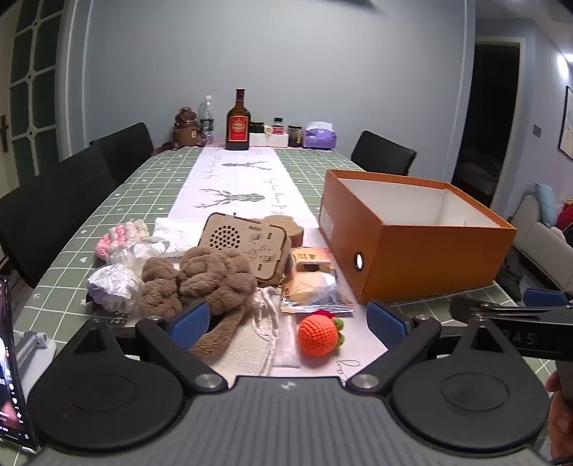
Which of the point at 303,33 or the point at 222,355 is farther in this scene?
the point at 303,33

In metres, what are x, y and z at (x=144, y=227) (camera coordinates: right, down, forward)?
(-0.220, -0.017, 0.370)

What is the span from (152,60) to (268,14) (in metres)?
0.555

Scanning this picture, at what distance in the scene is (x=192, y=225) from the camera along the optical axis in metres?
0.420

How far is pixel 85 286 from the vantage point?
29.5 centimetres

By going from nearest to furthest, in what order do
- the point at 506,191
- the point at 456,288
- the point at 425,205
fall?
the point at 456,288 → the point at 425,205 → the point at 506,191

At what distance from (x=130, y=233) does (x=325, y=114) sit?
3.597 ft

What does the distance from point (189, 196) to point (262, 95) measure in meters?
0.744

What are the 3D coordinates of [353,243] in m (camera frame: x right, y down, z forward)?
(0.089, 0.006, 0.353)

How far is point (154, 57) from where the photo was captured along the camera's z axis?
0.877m

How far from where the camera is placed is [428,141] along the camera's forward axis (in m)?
1.341

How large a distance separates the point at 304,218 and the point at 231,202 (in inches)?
6.52

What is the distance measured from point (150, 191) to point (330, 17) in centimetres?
111.7

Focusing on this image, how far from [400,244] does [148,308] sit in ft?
0.915

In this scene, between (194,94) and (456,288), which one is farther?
(194,94)

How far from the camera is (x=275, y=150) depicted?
1.076 metres

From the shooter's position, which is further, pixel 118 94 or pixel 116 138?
pixel 118 94

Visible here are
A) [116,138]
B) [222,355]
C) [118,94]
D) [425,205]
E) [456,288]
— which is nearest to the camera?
[222,355]

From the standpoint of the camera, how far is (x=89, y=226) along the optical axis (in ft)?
1.412

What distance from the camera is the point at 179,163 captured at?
812 mm

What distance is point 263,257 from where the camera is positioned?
0.327 m

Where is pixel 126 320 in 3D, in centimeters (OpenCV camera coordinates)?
(-19.0, 9.6, 26.4)

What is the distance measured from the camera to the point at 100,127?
0.975m
